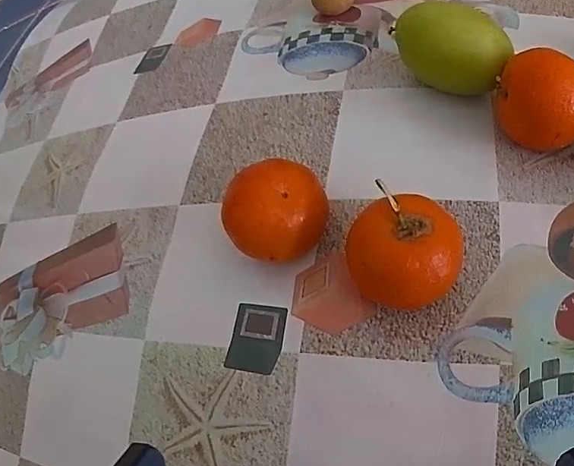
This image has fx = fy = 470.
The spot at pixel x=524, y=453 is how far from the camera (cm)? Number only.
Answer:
11.4
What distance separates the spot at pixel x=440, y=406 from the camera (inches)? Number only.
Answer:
5.1
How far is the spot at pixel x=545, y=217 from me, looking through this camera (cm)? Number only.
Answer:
14.9
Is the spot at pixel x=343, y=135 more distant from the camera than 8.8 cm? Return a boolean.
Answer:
True
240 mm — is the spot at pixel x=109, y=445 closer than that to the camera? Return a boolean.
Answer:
True
